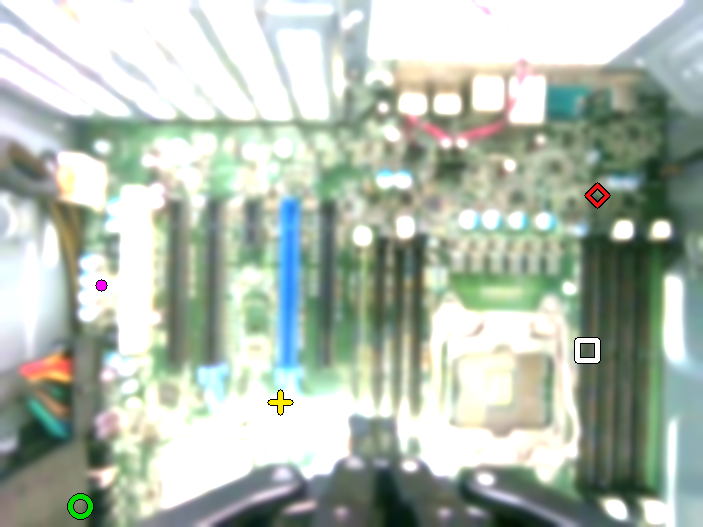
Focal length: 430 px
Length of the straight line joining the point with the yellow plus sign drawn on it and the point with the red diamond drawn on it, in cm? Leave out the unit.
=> 21.2
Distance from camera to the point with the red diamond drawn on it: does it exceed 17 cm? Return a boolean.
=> True
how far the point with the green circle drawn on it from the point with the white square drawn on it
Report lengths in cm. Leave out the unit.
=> 27.4
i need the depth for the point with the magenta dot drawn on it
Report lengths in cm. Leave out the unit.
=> 23.7
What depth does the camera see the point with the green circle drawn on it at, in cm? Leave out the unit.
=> 21.0
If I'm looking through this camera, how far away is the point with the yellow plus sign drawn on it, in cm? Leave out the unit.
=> 23.9
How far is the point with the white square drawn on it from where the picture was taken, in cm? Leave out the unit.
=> 23.6
